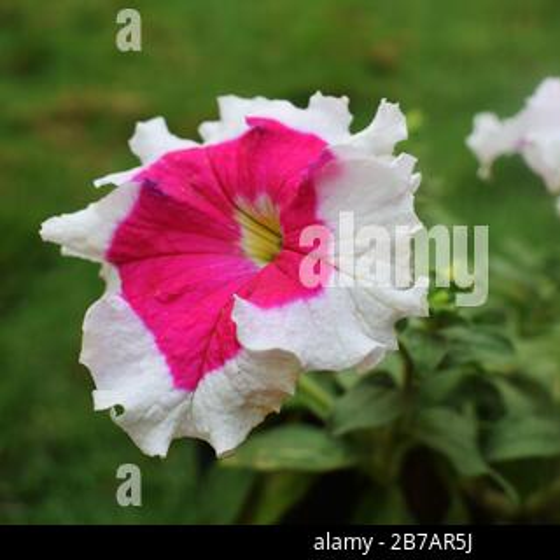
Measure how much further back the green leaf at x=293, y=450 is relative to the point at x=380, y=140. Give it in centimeters.
5.4 centimeters.

Which is the far one, the point at x=224, y=373 or the point at x=534, y=326?
The point at x=534, y=326.

What's the z-distance of the point at x=361, y=326 from the camera in centimeters?
29.2 centimeters.

Find the real distance, not the image one, between the point at x=361, y=326 and the point at x=380, y=140. Give it in centimeters.
3.6 centimeters.

